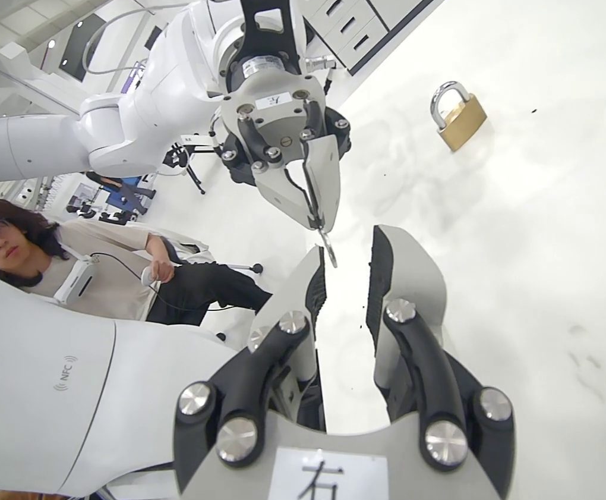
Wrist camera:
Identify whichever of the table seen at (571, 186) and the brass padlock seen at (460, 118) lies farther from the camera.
brass padlock
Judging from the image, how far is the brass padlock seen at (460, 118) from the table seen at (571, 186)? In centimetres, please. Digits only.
11.5
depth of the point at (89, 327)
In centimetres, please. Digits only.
37.8
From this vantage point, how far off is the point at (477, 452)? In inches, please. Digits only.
2.2
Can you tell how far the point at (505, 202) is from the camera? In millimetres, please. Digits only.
211
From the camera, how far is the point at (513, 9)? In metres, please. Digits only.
0.270
